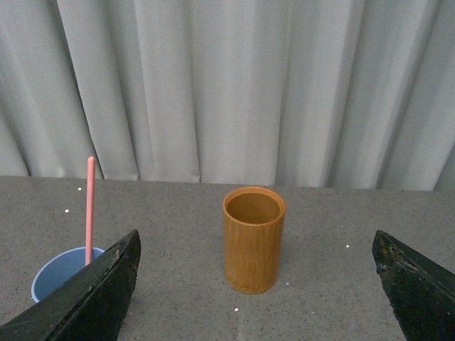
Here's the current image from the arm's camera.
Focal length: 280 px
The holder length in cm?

About 15.1 centimetres.

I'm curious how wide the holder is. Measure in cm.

About 7.4 centimetres.

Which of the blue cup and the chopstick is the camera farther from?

The blue cup.

